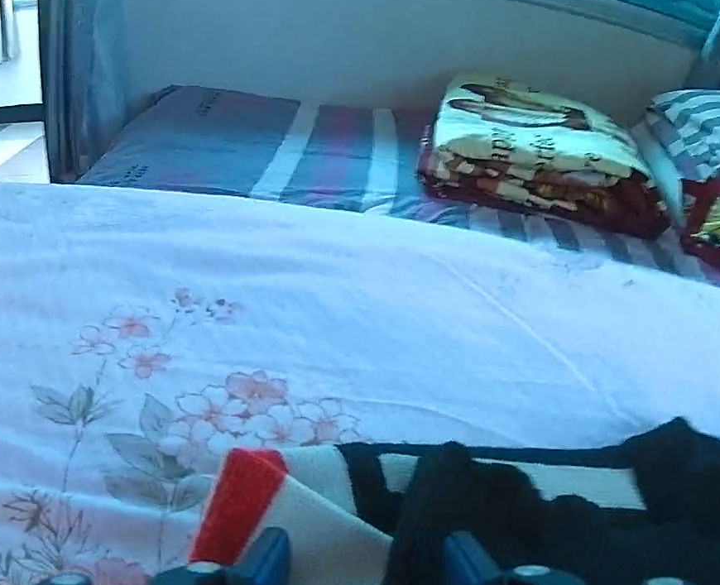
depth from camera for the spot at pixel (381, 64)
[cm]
163.5 centimetres
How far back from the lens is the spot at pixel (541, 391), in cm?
28.5 centimetres
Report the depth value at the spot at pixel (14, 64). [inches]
111.5 inches
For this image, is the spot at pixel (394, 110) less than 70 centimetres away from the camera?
no
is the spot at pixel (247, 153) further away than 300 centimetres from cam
no
